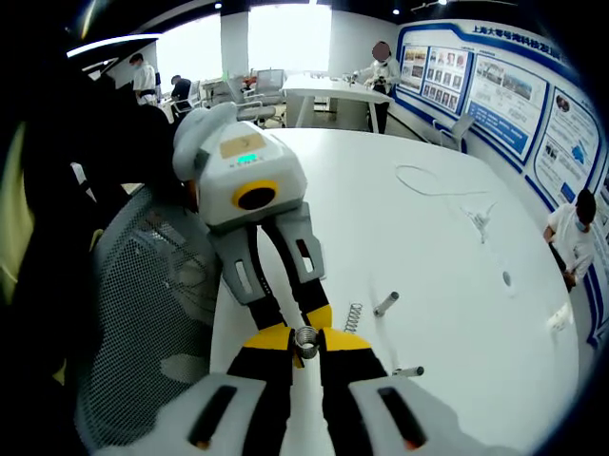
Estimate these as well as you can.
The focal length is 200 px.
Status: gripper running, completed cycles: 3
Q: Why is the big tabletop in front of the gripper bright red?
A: The tabletop isn't red; it is white.
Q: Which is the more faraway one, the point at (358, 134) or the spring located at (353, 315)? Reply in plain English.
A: The point at (358, 134), by depth.
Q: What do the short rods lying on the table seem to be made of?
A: They seem to be made of metal.
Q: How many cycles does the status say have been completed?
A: 3 cycles
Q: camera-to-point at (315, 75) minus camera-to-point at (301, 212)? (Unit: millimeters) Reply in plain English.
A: Something like 2861mm.
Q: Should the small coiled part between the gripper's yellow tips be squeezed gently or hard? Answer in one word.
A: Gently
